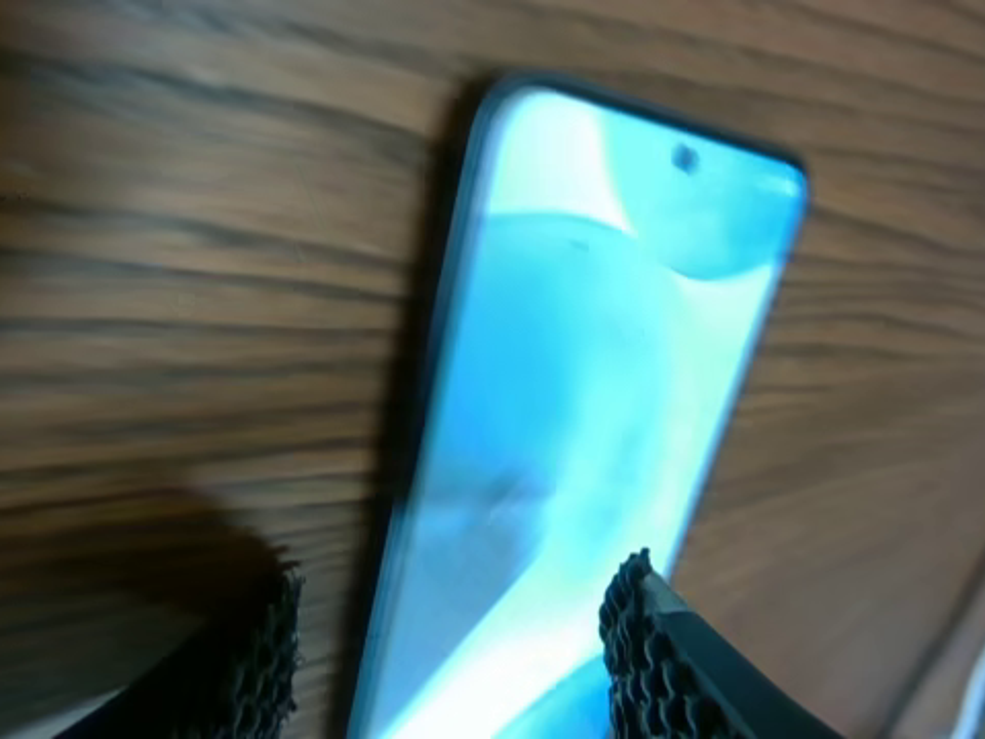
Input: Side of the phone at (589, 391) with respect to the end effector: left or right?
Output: I'd say right.
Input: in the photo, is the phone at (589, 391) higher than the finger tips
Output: Yes.
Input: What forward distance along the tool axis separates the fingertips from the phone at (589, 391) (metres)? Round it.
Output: Approximately 0.02 metres.
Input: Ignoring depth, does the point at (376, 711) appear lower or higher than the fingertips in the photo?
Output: In the photo, the point at (376, 711) appears lower than the fingertips.
